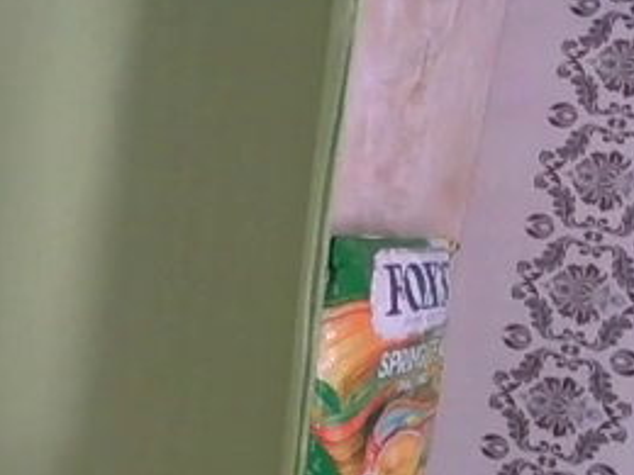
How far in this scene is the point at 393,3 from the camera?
14.84 inches

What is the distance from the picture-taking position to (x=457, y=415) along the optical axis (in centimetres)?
52.4

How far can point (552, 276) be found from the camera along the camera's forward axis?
0.509m

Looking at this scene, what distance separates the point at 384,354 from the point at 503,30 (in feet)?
0.774

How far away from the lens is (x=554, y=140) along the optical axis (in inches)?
20.13

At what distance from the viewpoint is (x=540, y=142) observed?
0.514 meters

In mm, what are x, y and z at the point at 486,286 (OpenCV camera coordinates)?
(90, 26, 521)

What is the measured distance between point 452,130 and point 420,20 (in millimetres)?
86

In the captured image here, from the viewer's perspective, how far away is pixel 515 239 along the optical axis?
0.517 metres

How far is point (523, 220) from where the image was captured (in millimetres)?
516

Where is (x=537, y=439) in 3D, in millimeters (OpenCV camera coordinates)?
(115, 105, 509)

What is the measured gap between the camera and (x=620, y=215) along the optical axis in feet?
1.631

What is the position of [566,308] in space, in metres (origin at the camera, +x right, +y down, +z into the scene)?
(0.129, 0.036, 0.505)

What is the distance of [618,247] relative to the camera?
0.497 metres

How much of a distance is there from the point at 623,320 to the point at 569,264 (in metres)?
0.039
